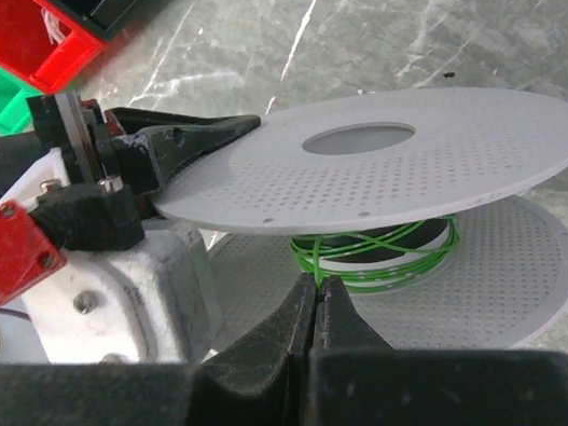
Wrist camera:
Point column 203, row 183 is at a depth of 0.189m.
Comparing point column 303, row 142 and point column 440, row 84, the more distant object is point column 440, row 84.
The distance from the camera to point column 309, row 42 exceeds that to point column 398, row 326 by 0.181m.
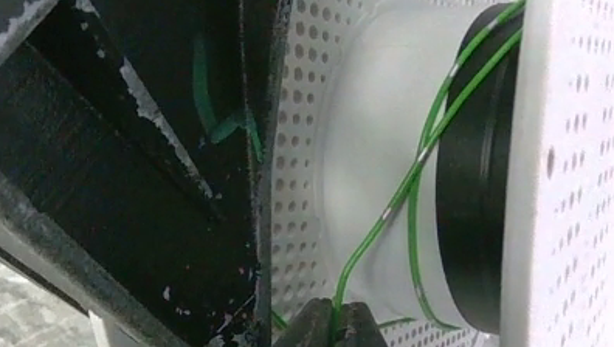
Point column 79, row 96 is at a depth of 0.090m.
Comparing point column 241, row 27 and point column 545, row 154, the more distant object is point column 241, row 27.
